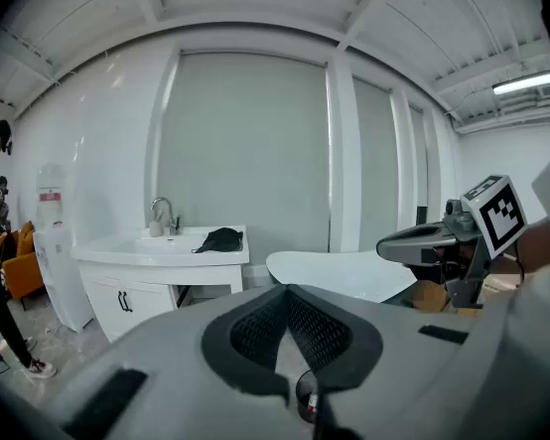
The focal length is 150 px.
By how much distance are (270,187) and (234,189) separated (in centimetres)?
29.9

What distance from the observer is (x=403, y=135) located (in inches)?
54.13

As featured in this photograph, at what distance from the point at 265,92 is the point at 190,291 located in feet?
5.59

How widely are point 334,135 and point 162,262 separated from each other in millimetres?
1600

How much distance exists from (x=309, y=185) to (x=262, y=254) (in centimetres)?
75.1

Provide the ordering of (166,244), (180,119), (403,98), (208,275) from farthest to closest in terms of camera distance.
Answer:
(403,98) → (180,119) → (166,244) → (208,275)

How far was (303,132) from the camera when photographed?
1.25m

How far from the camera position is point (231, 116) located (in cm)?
111.8

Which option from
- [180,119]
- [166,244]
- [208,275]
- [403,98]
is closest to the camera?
[208,275]

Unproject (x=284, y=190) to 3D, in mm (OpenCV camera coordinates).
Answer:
(81, -259, 1280)

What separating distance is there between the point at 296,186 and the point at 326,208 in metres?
0.36

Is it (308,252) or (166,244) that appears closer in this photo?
(166,244)

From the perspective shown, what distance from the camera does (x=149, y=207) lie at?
3.201 feet

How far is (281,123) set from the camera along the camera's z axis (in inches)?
47.49

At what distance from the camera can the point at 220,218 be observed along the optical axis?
120.1cm

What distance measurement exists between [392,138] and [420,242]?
2.18 meters

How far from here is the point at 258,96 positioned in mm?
1134

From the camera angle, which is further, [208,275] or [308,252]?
[308,252]

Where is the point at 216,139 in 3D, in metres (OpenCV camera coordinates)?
(-0.493, -0.665, 1.120)

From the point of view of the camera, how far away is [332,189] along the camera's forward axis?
1350 mm

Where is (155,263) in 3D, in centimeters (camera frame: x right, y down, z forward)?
(-50.6, 18.9, 53.9)

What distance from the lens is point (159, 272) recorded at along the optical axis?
55.7cm
